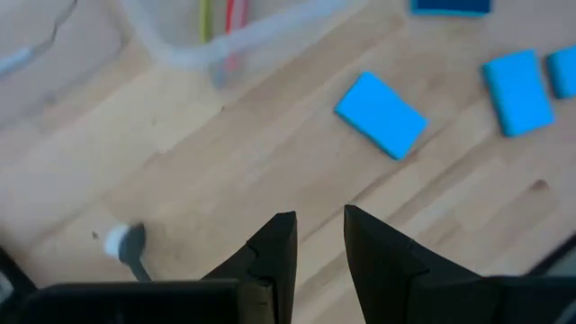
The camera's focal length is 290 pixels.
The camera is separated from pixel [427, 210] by 38 cm.
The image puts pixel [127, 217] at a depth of 35 cm.
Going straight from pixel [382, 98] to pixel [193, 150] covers 24 cm.
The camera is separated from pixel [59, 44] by 34 cm.
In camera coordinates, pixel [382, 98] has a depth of 36 cm.
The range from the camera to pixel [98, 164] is 34 cm.
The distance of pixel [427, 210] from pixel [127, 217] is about 38 cm.
